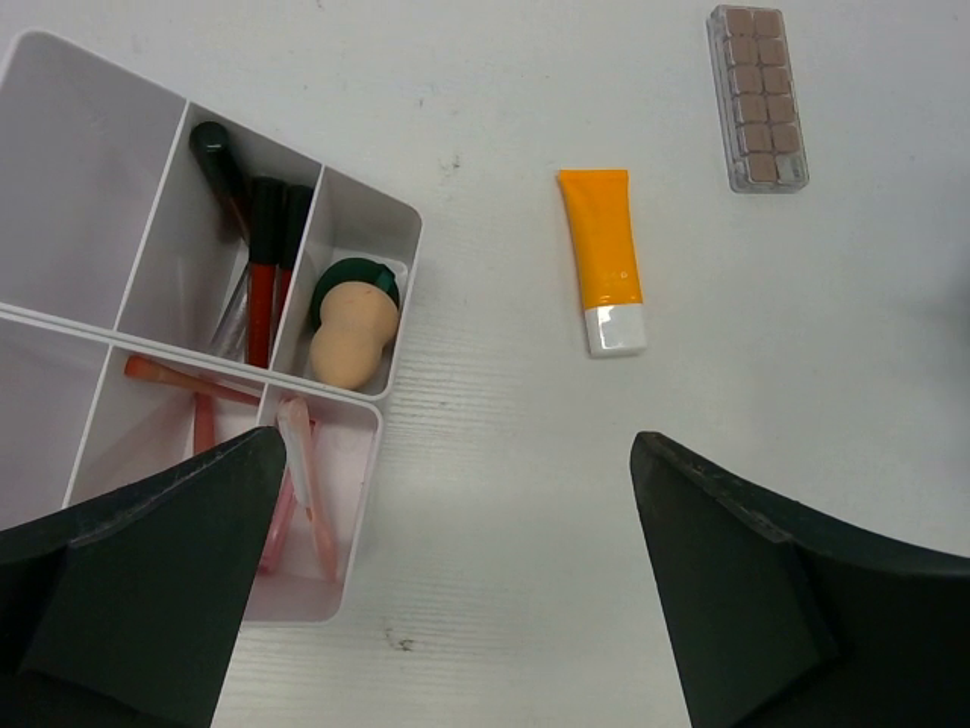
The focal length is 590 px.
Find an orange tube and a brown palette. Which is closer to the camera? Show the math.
Orange tube: pixel (599, 252), depth ~ 34.7 cm
Brown palette: pixel (758, 99), depth ~ 38.9 cm
Depths: 34.7 < 38.9
Closer: orange tube
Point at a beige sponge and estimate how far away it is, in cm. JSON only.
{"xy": [349, 337], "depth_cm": 26.8}
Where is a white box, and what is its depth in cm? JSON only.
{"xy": [93, 137], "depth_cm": 24.1}
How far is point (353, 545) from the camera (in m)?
0.250
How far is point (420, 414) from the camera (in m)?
0.332
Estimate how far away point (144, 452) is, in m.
0.256
